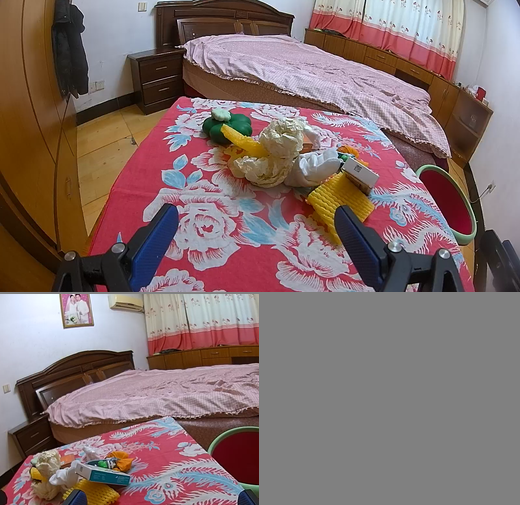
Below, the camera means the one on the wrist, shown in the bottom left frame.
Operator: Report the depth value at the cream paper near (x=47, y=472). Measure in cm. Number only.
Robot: 30
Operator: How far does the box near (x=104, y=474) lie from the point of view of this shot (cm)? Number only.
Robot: 26
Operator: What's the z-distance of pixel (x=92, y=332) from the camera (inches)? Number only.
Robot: 106
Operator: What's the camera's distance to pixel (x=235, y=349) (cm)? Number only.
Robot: 254
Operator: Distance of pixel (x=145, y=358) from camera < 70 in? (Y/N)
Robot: N.
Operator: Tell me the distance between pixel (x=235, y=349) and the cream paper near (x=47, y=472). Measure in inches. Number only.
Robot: 122
